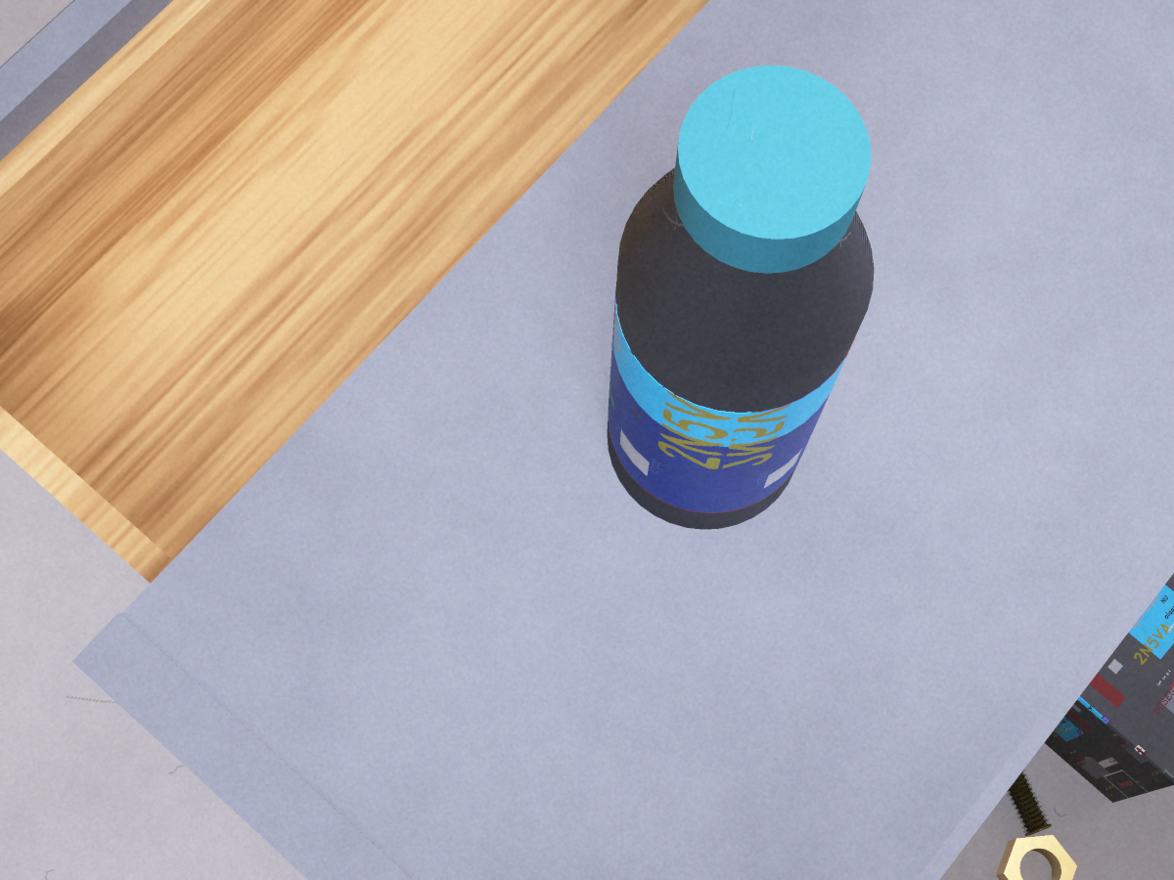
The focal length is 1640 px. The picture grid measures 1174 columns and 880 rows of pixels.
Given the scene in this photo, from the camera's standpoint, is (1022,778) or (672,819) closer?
(672,819)

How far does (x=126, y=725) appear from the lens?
679mm

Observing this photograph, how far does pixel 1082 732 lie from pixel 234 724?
382 mm

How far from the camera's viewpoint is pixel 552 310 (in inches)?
15.81

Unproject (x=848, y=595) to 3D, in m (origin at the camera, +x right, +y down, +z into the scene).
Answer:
(0.061, 0.036, 0.381)

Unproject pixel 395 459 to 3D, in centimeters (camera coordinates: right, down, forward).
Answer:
(-4.6, 0.5, 39.0)

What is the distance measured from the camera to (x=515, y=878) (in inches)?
14.20

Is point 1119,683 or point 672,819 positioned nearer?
point 672,819

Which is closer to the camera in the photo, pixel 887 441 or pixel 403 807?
pixel 403 807

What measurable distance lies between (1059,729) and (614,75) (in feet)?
1.05

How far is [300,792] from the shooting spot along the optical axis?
1.199 ft

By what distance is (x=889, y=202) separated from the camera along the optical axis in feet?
1.35

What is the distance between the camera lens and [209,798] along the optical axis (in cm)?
67.0

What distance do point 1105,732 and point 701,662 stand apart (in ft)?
0.98

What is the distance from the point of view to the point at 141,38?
1.508ft

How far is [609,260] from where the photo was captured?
0.41 m
